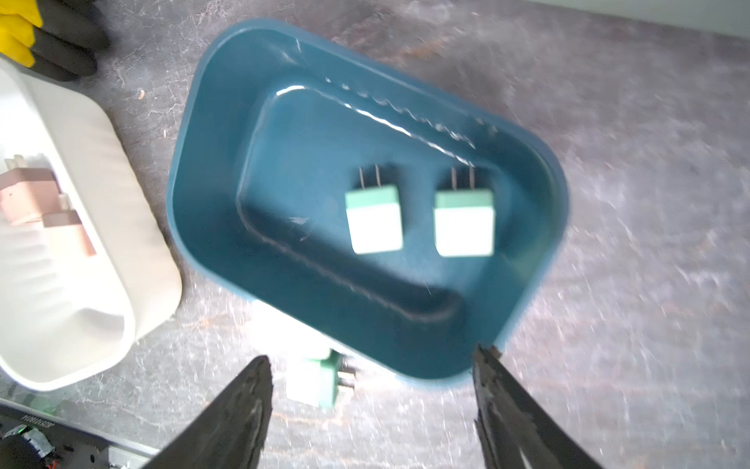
end effector tip to the white tray at 76,311 distance (inches): 15
the blue tray at 298,113 up/down from approach axis (gripper frame) (inches; positive means down): -3
TCP to the blue tray at 298,113 along tool axis (inches): 7
